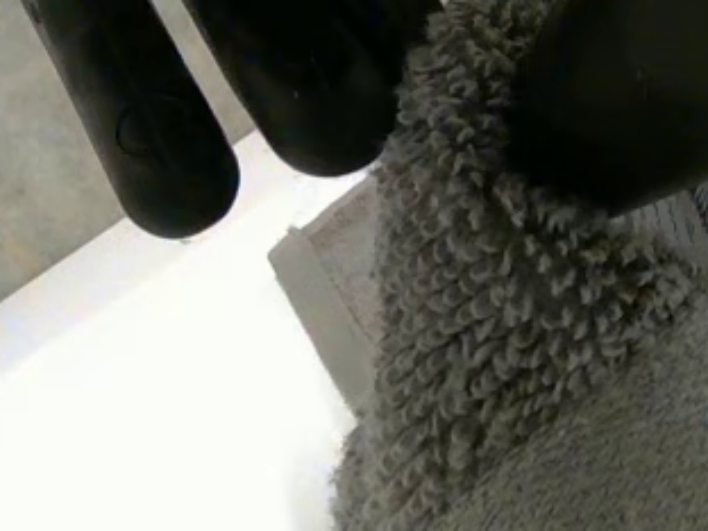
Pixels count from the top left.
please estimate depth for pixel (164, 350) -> 42.0 centimeters
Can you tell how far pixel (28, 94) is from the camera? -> 62.2 centimeters
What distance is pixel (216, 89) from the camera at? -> 64.4 centimeters
